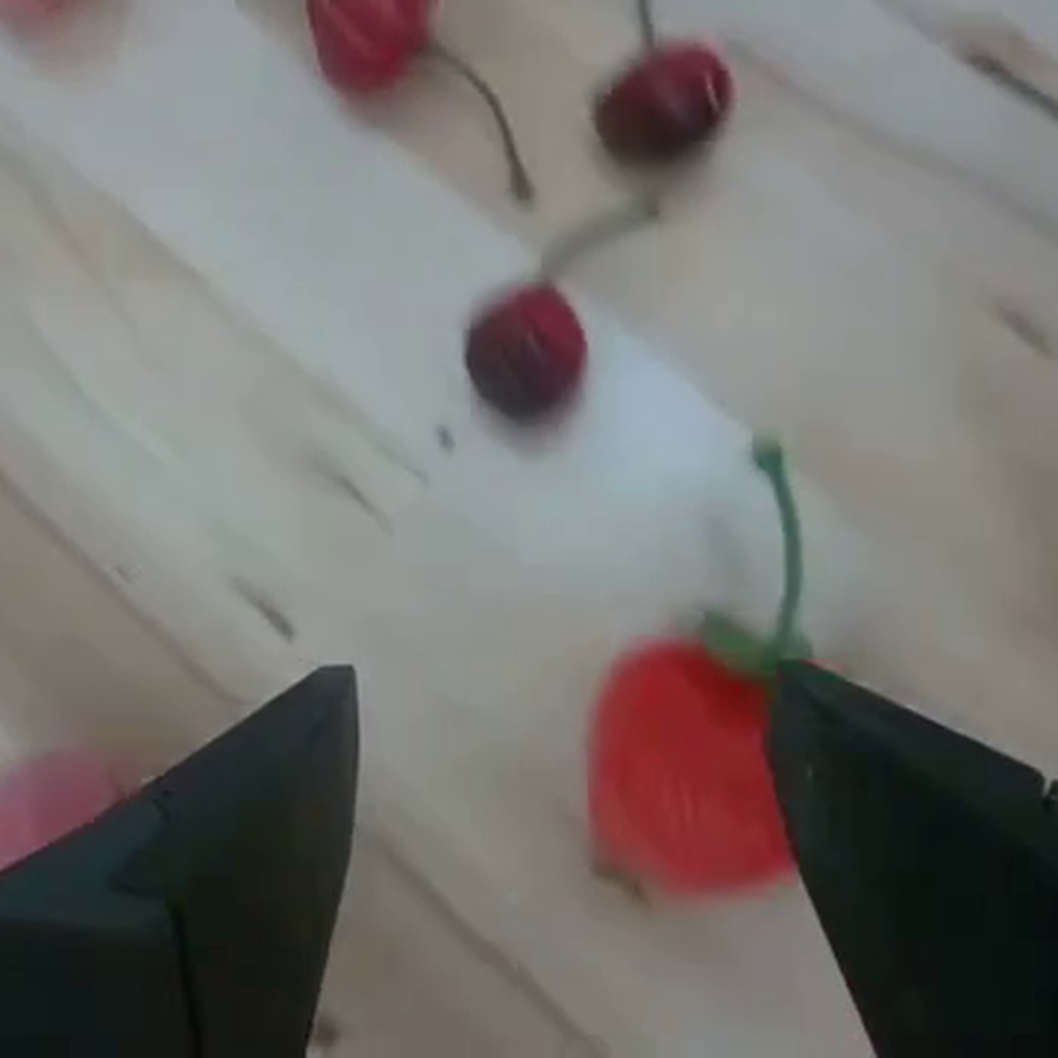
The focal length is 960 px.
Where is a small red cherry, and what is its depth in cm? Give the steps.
Position in the image: (662, 107)
Opposite edges: (628, 68), (705, 145)
Size in the image = √((705 − 628)² + (145 − 68)²) = 109 px
Actual size ≈ 1.9 cm
Depth = focal length × actual size ÷ size in the image = 960 × 1.9 ÷ 109 = 16.7 cm
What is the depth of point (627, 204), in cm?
17.6
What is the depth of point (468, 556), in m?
0.17
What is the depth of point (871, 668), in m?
0.16
